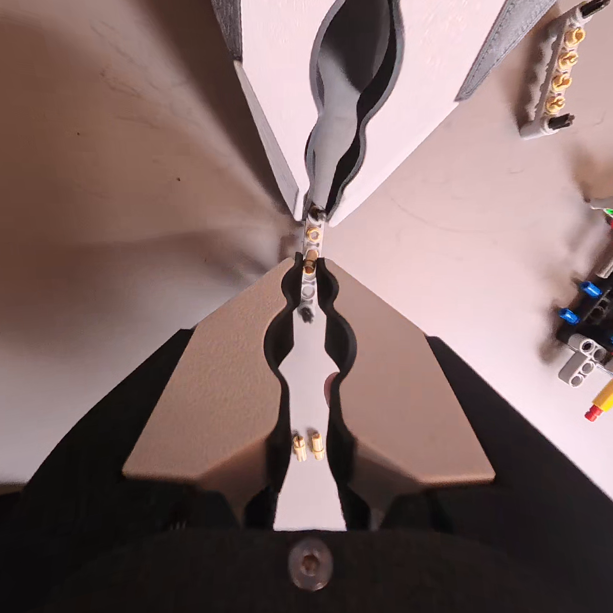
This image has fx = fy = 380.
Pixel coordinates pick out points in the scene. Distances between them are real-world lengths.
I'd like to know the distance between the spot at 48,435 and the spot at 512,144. 24.7 cm
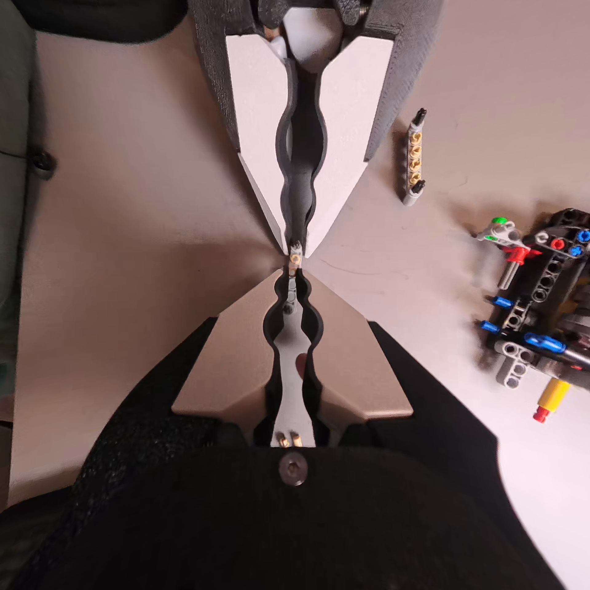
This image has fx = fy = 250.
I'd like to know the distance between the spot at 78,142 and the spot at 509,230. 31.1 cm
